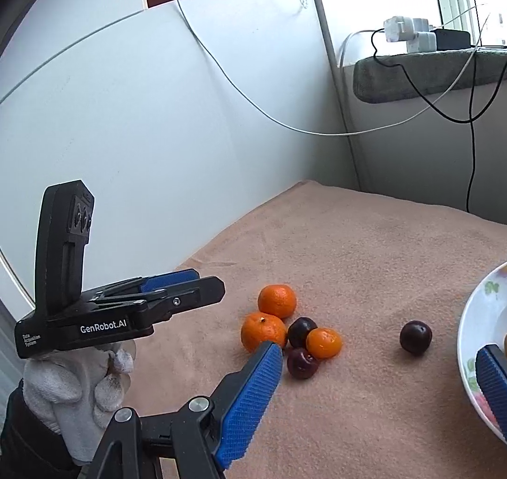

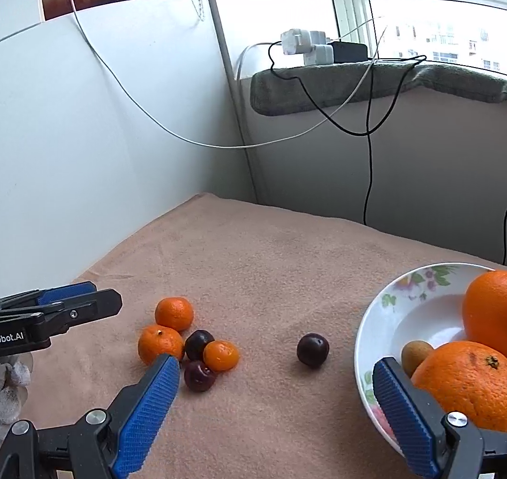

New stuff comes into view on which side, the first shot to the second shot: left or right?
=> Right
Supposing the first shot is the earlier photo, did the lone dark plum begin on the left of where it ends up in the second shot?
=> No
